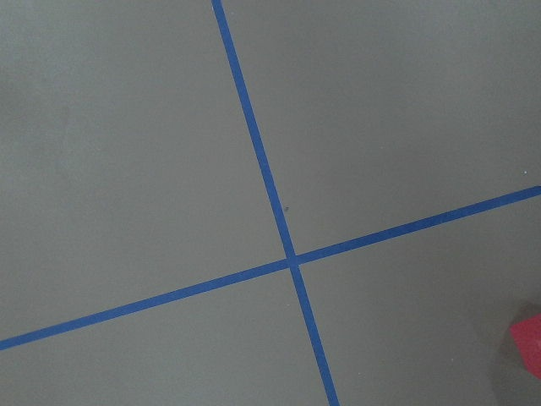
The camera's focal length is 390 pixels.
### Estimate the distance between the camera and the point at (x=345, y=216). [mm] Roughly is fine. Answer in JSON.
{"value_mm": 416}

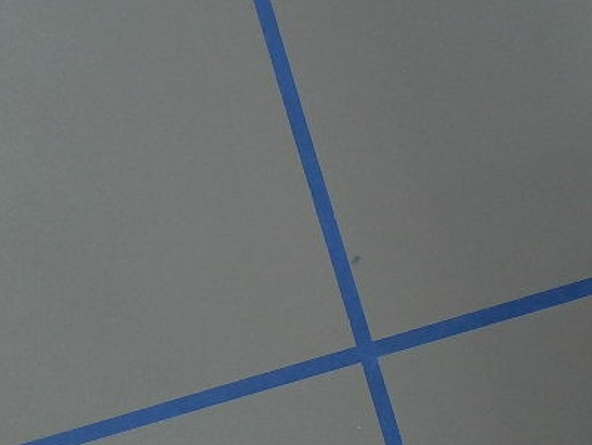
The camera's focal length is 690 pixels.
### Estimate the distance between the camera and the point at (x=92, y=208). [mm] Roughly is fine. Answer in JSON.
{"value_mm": 438}

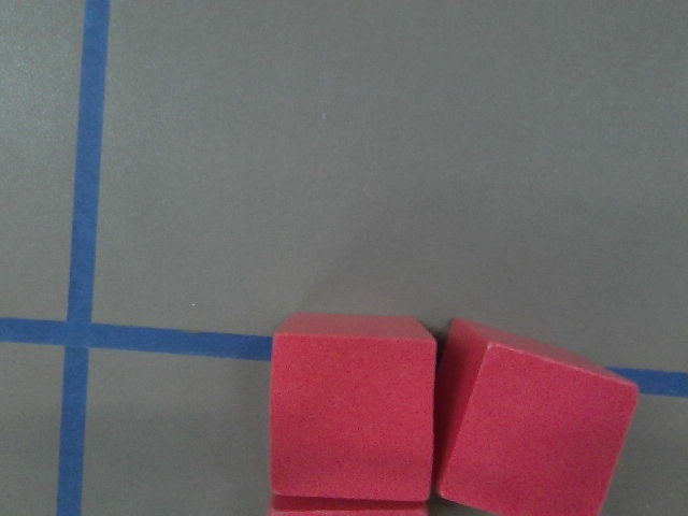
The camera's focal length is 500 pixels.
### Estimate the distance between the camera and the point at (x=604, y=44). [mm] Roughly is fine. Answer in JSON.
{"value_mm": 213}

